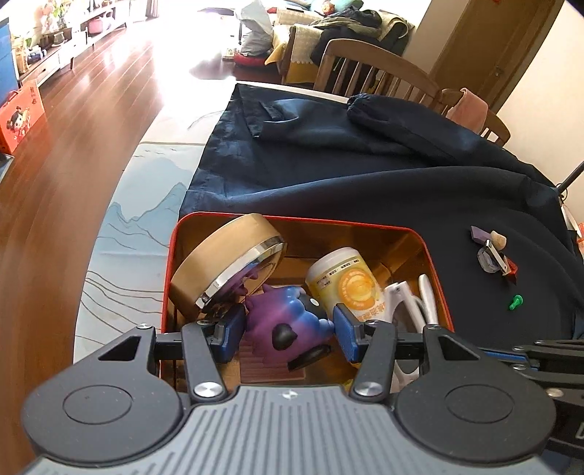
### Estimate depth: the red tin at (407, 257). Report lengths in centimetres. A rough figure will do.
21 cm

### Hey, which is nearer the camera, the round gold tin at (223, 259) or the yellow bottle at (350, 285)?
the round gold tin

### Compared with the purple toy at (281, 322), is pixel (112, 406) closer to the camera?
yes

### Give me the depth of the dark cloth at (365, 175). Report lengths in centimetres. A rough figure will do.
25 cm

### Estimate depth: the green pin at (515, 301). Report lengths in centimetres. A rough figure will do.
27 cm

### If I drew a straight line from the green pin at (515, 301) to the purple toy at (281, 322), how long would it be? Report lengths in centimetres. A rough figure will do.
35 cm

